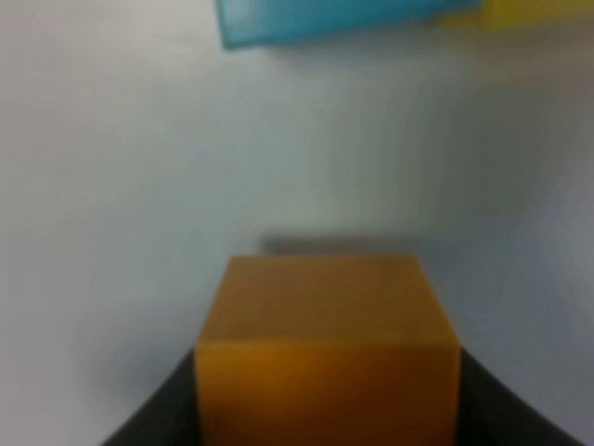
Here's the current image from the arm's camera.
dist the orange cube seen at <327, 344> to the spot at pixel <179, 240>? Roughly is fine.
0.06 m
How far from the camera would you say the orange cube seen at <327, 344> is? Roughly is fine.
0.10 m
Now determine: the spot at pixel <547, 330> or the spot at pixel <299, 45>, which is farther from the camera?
the spot at pixel <547, 330>
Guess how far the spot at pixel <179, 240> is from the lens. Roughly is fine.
0.15 m
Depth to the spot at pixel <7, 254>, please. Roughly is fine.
0.15 m
